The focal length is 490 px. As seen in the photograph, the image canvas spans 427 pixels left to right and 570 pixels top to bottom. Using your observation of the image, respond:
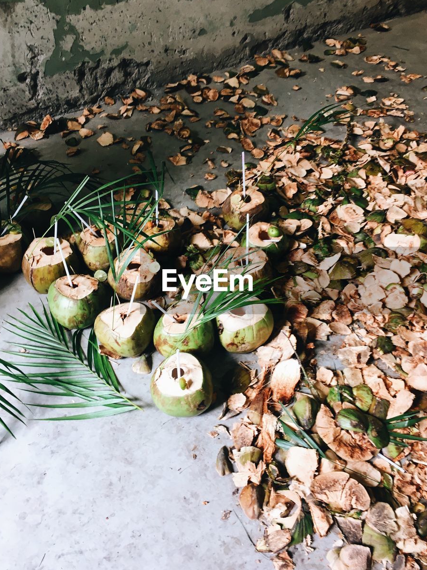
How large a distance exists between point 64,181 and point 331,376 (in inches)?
67.7

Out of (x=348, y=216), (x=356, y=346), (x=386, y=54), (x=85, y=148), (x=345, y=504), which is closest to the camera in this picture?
(x=345, y=504)

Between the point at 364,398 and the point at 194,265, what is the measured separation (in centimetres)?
86

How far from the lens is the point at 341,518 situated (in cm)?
141

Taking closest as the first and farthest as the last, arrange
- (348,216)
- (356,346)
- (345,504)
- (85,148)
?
(345,504) → (356,346) → (348,216) → (85,148)

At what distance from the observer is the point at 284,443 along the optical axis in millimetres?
1562

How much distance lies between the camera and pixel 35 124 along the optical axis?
9.64 feet

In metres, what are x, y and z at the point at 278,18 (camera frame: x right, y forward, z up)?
(0.46, 3.42, 1.86)

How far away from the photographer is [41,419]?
5.29 feet

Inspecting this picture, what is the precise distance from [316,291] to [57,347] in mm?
1044

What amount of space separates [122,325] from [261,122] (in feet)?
5.79

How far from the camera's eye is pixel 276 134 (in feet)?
9.35

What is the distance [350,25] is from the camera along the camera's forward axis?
3811 mm

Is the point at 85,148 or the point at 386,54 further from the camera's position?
the point at 386,54

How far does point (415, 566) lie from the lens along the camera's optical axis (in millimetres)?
1321

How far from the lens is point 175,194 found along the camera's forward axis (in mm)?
2498

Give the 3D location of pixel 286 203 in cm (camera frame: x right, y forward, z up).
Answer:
(35, 238, 39)

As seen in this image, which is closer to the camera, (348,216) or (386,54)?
(348,216)

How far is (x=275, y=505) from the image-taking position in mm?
1435

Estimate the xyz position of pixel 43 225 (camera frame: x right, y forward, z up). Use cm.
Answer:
(-76, 218, 26)

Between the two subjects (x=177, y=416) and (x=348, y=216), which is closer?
(x=177, y=416)

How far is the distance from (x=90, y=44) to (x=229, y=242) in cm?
159

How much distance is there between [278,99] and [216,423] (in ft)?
7.39
